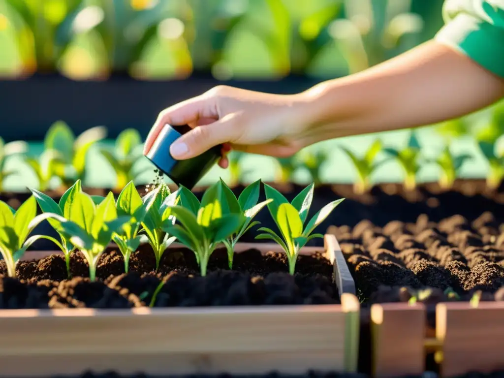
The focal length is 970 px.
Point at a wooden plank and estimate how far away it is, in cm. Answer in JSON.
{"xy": [339, 266], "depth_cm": 107.6}
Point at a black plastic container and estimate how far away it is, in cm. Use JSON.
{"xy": [184, 166], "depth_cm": 111.2}
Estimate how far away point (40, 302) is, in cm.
97.1
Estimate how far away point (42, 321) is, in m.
0.912
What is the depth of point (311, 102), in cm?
114.4
